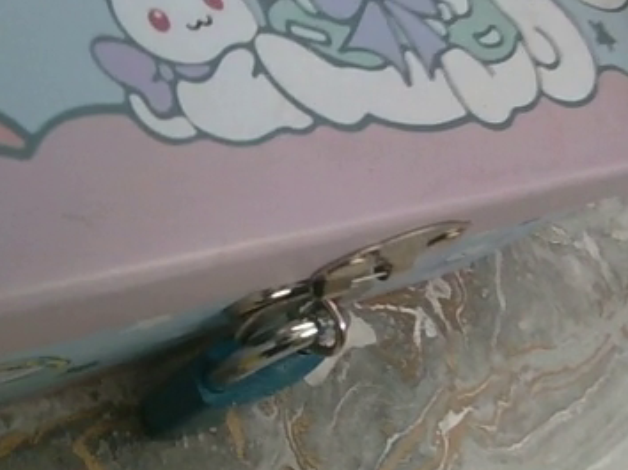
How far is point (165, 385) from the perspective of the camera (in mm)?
115

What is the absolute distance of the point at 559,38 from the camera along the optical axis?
104 mm

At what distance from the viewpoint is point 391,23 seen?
8.8cm

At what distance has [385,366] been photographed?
155mm

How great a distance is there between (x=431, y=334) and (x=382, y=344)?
16 millimetres

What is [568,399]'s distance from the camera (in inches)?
7.21

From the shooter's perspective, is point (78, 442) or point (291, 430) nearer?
point (78, 442)

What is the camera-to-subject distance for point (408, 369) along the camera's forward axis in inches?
6.22

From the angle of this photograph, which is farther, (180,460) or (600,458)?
(600,458)

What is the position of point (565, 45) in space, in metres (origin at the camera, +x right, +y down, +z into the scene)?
(0.038, -0.029, 0.104)

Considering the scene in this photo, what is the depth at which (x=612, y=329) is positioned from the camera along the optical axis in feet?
0.672

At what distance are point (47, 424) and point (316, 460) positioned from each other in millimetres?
52

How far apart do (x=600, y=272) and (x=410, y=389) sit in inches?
3.57

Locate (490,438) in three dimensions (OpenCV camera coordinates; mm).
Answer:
(42, 49, 163)

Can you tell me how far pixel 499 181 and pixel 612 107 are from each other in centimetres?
3.1

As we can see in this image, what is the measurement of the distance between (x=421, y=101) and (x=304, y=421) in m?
0.077

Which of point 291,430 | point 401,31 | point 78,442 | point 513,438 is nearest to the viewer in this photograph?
point 401,31

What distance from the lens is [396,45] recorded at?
87 mm

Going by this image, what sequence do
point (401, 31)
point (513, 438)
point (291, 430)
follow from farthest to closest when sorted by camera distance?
point (513, 438) → point (291, 430) → point (401, 31)

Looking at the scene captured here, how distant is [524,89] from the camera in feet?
0.316

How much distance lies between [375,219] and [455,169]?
0.015 metres

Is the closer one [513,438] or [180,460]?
[180,460]

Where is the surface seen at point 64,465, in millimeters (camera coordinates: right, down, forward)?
(-40, 37, 113)
